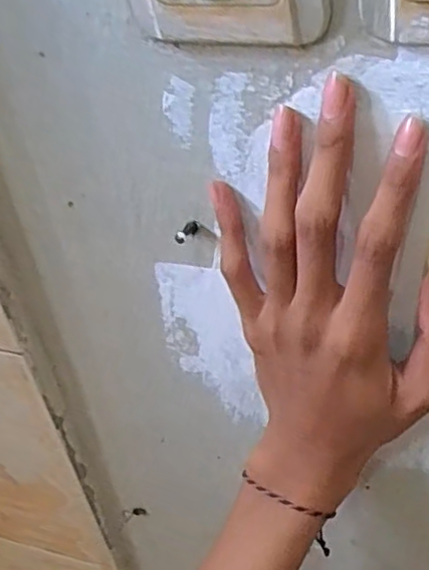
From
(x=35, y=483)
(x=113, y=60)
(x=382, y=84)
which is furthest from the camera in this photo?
(x=35, y=483)

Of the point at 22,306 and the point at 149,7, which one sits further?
the point at 22,306

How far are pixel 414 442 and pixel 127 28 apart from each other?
0.830 feet

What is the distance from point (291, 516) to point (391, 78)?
0.699 ft

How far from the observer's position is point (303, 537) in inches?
12.80

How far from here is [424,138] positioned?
0.251m

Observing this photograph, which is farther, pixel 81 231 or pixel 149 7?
pixel 81 231

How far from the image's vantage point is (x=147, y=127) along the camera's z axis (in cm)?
30.6

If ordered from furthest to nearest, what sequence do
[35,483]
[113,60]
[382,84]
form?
[35,483], [113,60], [382,84]

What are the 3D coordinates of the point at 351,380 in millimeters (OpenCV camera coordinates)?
(63, 44, 295)

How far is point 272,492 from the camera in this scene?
33.3cm

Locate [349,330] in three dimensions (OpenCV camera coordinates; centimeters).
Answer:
(6.0, 2.0, 28.3)

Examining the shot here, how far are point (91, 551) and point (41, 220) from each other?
323mm

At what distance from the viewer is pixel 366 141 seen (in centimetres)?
26.6

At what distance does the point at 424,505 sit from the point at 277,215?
8.72 inches

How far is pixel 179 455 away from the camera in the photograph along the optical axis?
456 millimetres

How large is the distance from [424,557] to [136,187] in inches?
12.10

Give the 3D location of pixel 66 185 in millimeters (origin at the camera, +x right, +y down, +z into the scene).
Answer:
(-72, -49, 344)

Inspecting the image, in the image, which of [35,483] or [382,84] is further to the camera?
[35,483]

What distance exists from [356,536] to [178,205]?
0.262 m

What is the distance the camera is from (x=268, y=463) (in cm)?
33.8

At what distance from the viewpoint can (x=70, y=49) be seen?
30.2 cm

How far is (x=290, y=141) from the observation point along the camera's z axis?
10.73 inches
